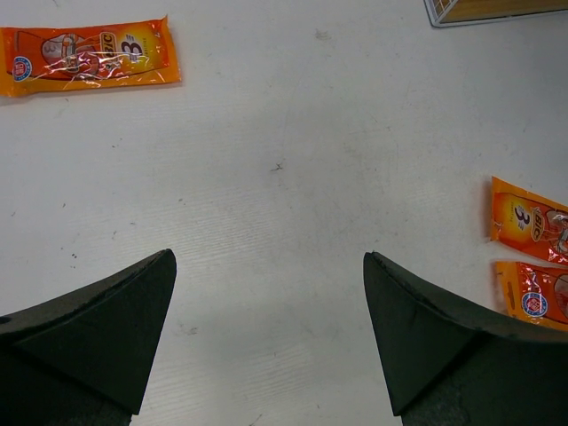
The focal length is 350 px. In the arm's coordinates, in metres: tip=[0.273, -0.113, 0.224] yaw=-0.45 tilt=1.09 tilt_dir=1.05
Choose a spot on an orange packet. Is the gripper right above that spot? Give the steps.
Orange packet: pixel (42, 59)
Spot straight below the gripper: (251, 274)
Error right in the picture ~ -0.211 m
Error up in the picture ~ 0.203 m
Picture right, in the arm's axes = (cos(yaw), sin(yaw)) = (cos(-0.45), sin(-0.45)) = (0.900, -0.435)
Picture up, in the arm's axes = (-sin(yaw), cos(yaw)) = (0.435, 0.900)
Move = error right * picture right + error up * picture up = -0.211 * (0.900, -0.435) + 0.203 * (0.435, 0.900) = (-0.102, 0.274) m
Goal = tip + move = (0.273, -0.113) + (-0.102, 0.274) = (0.171, 0.161) m
Length of the move = sqrt((-0.102)**2 + 0.274**2) = 0.292 m
Lined up (within 0.02 m)? 0.292 >= 0.02, so no
